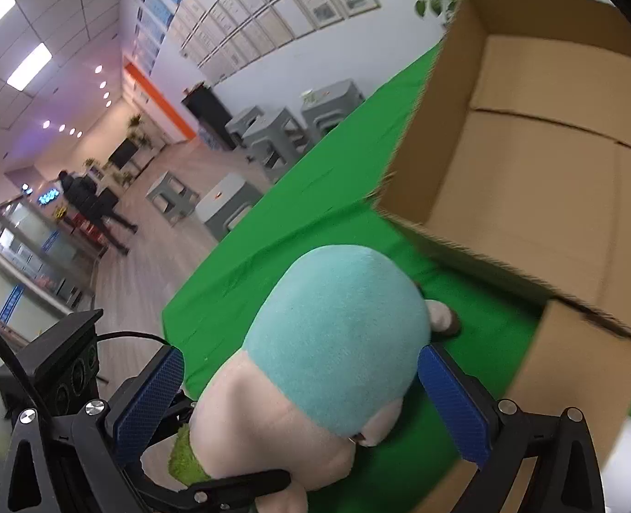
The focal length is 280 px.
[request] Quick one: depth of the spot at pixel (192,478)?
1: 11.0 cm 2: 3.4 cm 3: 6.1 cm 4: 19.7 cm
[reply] 1
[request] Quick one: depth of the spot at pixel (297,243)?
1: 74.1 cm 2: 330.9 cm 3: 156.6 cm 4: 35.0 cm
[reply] 4
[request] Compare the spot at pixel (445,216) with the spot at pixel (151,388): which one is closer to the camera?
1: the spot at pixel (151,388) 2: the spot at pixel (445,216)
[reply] 1
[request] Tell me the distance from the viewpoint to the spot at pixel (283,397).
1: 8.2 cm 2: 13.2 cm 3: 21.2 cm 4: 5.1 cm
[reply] 2
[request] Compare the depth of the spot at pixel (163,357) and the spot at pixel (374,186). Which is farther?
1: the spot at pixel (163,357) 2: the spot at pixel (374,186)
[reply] 2
